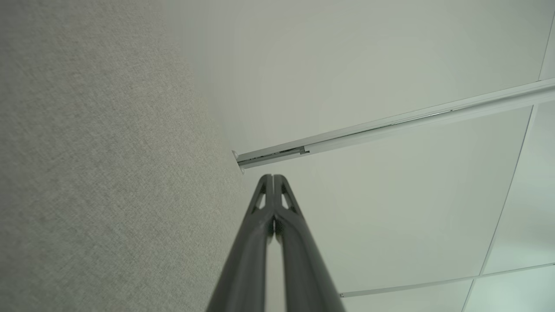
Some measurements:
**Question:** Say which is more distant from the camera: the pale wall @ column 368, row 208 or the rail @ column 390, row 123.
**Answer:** the pale wall

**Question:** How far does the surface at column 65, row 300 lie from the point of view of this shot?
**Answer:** about 11.3 cm

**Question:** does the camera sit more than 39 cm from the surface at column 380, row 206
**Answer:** yes

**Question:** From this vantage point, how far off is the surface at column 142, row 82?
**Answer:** about 21.6 cm

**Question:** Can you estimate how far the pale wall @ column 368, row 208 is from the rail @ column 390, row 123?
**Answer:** about 38.7 cm

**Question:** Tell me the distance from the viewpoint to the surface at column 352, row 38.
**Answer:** about 58.1 cm

